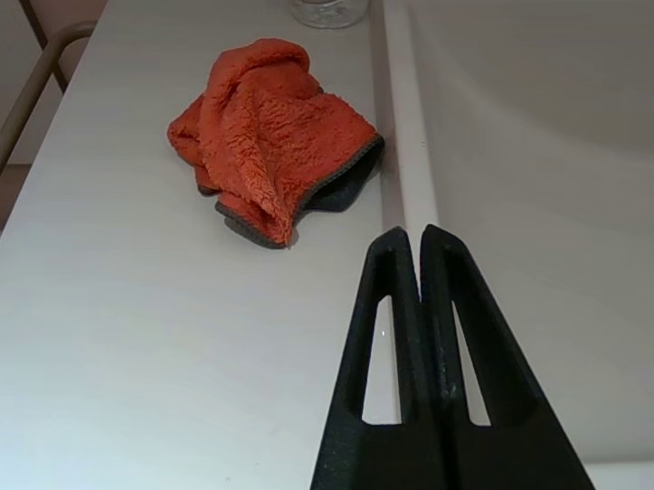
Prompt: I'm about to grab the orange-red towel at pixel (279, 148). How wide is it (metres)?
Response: 0.101

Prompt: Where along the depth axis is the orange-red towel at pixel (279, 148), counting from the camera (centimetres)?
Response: 32.6

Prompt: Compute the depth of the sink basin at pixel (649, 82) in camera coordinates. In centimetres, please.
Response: 44.0

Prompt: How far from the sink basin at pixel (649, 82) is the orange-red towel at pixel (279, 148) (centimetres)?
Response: 29.2

